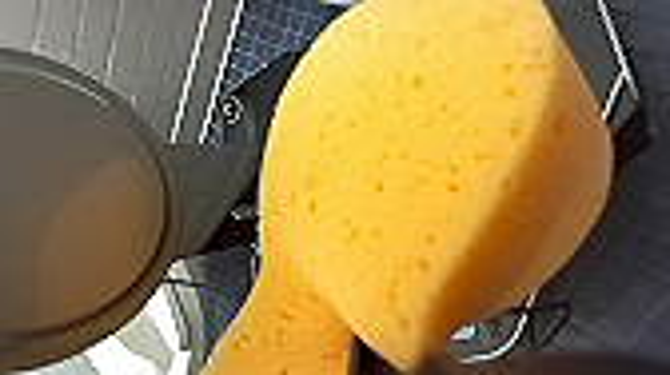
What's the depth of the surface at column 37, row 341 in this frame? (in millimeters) approximately 132 mm
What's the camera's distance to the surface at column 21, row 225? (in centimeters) approximately 13.5 cm
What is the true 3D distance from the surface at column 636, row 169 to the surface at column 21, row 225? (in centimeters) approximately 78.2 cm
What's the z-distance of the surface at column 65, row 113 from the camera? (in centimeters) approximately 15.4 cm
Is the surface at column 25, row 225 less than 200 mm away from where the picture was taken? yes
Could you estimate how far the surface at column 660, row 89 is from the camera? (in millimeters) approximately 558 mm
